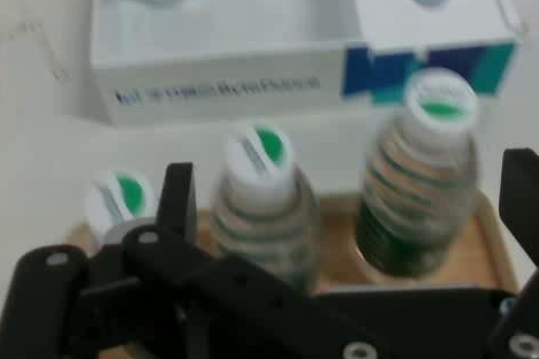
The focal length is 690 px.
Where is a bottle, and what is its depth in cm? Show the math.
Position in the image: (418, 195)
Edges: (367, 168), (475, 182)
Size in the image = sqrt((475 - 367)^2 + (182 - 168)^2) = 109 px
Actual size: about 5.4 cm
Distance from the camera = focal length * actual size / size in the image = 690 * 5.4 / 109 = 34.2 cm
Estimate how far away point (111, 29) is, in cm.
55.2
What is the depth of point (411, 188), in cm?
35.3
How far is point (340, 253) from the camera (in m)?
0.473
